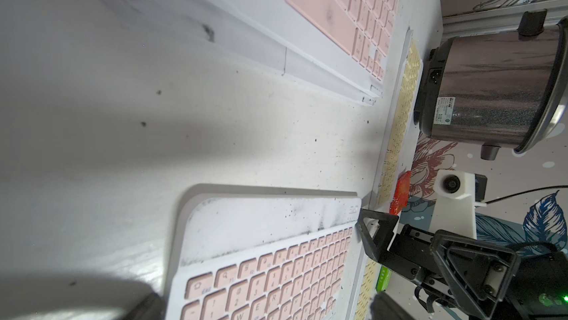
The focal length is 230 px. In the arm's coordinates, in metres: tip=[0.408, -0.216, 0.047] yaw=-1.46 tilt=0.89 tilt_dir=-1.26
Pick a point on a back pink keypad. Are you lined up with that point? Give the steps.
Back pink keypad: at (256, 303)
Spot straight below the gripper: (222, 271)
Offset right in the picture ~ 0.023 m
Offset up in the picture ~ -0.038 m
Picture right, in the arm's axes = (cos(yaw), sin(yaw)) = (cos(-1.46), sin(-1.46)) = (0.111, -0.994)
Picture up, in the arm's axes = (-sin(yaw), cos(yaw)) = (0.994, 0.111)
Move = offset right * picture right + offset up * picture up = 0.023 * (0.111, -0.994) + (-0.038) * (0.994, 0.111) = (-0.035, -0.027) m
Goal = tip + move = (0.408, -0.216) + (-0.035, -0.027) = (0.373, -0.243) m
Length of the move = sqrt((-0.035)**2 + (-0.027)**2) = 0.044 m
Lined up (within 0.02 m)? 0.044 >= 0.02, so no
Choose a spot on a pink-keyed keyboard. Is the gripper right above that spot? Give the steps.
Pink-keyed keyboard: at (350, 8)
Spot straight below the gripper: (222, 271)
Offset right in the picture ~ 0.109 m
Offset up in the picture ~ 0.128 m
Picture right, in the arm's axes = (cos(yaw), sin(yaw)) = (cos(-1.46), sin(-1.46)) = (0.111, -0.994)
Picture up, in the arm's axes = (-sin(yaw), cos(yaw)) = (0.994, 0.111)
Move = offset right * picture right + offset up * picture up = 0.109 * (0.111, -0.994) + 0.128 * (0.994, 0.111) = (0.139, -0.094) m
Goal = tip + move = (0.408, -0.216) + (0.139, -0.094) = (0.547, -0.310) m
Length of the move = sqrt(0.139**2 + (-0.094)**2) = 0.168 m
Lined up (within 0.02 m)? 0.168 >= 0.02, so no
